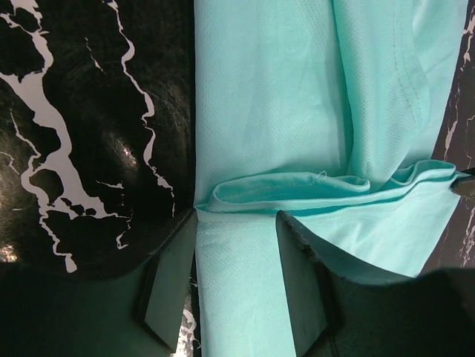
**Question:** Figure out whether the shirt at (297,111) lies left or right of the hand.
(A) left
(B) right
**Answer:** B

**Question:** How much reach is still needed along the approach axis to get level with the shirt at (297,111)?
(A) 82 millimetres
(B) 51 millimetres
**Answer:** B

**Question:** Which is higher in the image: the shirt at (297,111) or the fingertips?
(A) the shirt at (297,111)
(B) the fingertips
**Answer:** A

